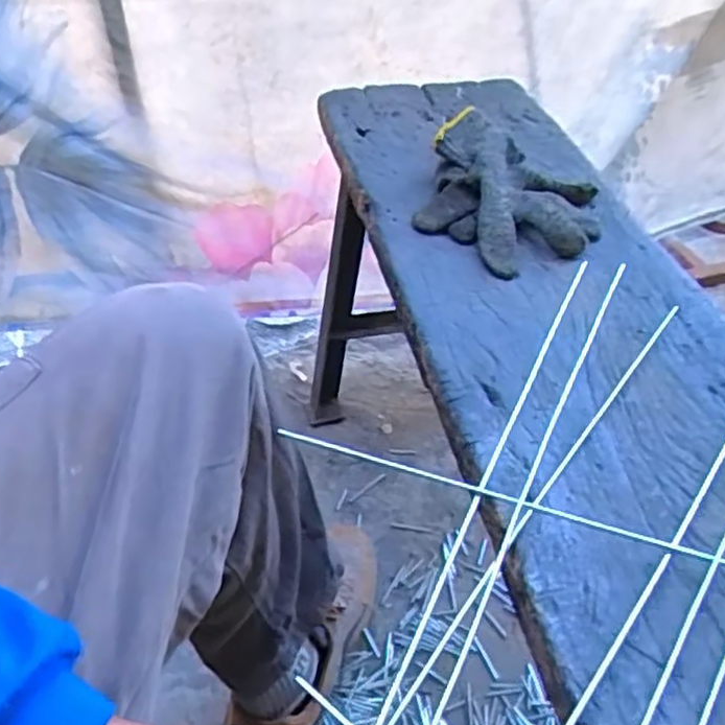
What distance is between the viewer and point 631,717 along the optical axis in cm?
34.4

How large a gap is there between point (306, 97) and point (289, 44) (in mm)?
73

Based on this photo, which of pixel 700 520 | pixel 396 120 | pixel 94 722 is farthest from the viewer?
pixel 396 120

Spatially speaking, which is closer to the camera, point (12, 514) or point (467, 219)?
point (12, 514)

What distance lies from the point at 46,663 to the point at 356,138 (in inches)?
23.51

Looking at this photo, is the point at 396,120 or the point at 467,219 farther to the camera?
the point at 396,120

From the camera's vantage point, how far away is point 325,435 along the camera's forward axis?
0.999 m

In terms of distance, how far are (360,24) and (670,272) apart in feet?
2.128

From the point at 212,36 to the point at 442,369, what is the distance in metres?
0.641

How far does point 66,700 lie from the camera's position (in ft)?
0.929

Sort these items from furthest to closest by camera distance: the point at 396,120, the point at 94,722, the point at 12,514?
the point at 396,120, the point at 12,514, the point at 94,722

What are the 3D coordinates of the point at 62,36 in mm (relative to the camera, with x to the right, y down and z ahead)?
(-359, -391, 868)

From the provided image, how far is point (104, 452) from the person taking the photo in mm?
361

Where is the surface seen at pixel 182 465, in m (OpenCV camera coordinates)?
(-0.093, 0.053, 0.373)

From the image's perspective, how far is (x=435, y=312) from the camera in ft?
1.789

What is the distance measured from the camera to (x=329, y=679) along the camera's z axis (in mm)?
687

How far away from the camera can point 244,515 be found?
0.476 metres

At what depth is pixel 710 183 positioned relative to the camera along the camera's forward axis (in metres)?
1.284

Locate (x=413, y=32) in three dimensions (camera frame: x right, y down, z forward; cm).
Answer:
(7.3, -47.1, 102.6)

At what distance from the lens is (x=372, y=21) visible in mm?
1031

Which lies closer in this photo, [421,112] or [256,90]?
[421,112]

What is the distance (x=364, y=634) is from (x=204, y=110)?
70.5cm

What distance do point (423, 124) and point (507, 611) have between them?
54.3cm
